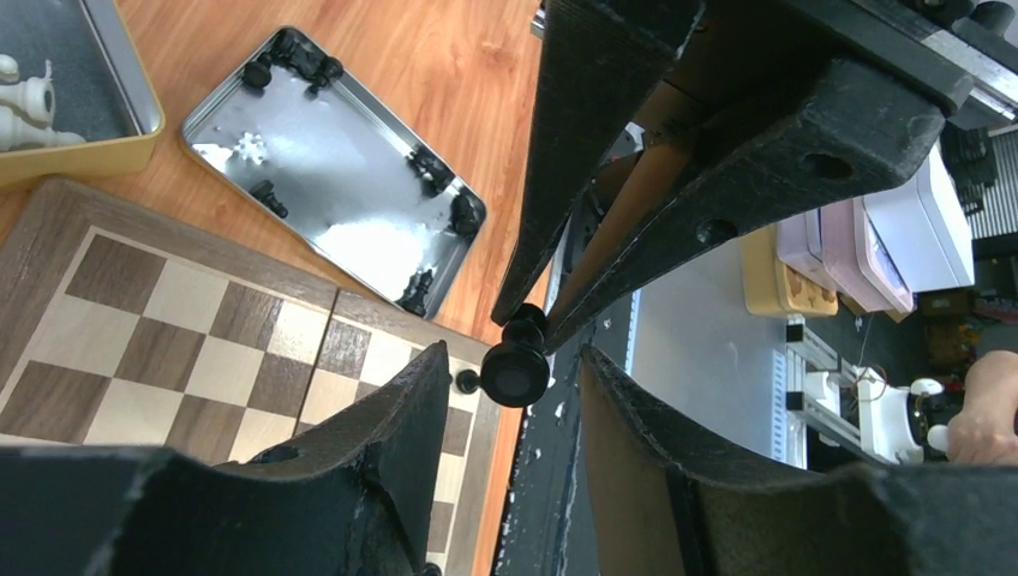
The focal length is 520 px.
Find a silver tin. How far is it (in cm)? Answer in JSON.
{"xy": [324, 180], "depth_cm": 34.8}
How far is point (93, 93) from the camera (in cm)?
26.7
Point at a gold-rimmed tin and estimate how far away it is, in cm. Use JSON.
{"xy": [120, 156], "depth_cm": 24.6}
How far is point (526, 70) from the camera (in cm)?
50.5
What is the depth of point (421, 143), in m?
0.394
